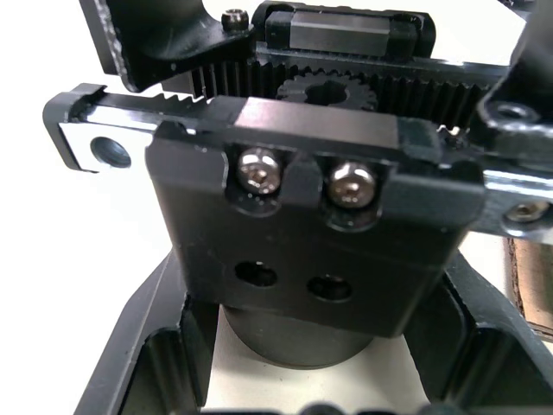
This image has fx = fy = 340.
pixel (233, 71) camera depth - 6 centimetres
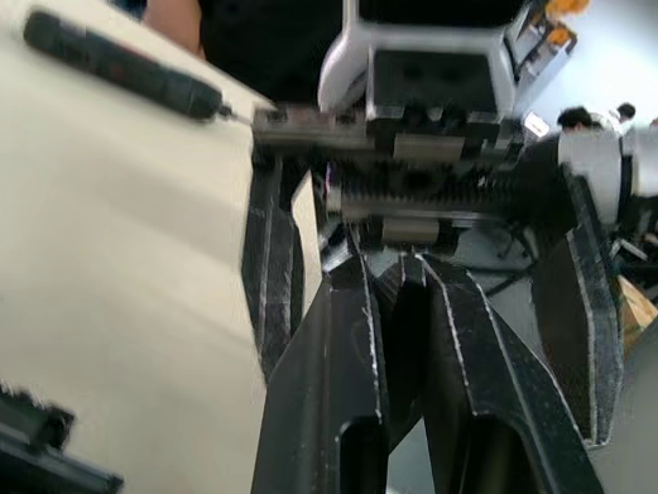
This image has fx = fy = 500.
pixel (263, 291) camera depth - 12 centimetres
